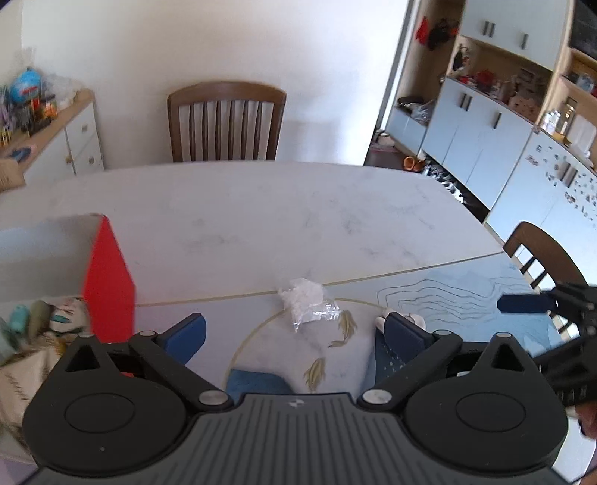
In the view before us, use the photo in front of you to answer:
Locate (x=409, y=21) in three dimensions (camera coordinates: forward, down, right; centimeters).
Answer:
(195.5, -230.8, 115.5)

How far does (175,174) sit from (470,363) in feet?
1.60

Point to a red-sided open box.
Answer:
(108,276)

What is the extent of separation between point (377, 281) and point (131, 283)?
0.29m

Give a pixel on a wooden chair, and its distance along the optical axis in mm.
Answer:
(227, 92), 888 mm

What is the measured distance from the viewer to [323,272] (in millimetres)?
344

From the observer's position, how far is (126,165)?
101.0cm

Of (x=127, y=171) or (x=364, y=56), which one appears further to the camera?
(x=364, y=56)

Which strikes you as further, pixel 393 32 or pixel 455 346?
pixel 393 32

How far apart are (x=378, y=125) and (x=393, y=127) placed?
18.9 cm

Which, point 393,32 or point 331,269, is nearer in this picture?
point 331,269

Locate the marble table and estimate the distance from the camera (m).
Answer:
[261,209], 0.411 m

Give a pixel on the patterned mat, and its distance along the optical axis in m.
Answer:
(466, 295), 0.352 m

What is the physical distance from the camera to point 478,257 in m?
0.42

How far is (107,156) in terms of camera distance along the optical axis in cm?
94.3

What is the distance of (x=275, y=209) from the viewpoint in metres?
0.42

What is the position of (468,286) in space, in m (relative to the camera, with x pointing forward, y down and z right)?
(0.366, 0.058, 0.264)

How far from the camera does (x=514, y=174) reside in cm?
150.4

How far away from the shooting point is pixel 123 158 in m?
0.98

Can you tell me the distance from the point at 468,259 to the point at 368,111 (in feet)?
3.43

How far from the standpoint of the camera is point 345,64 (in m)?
1.00
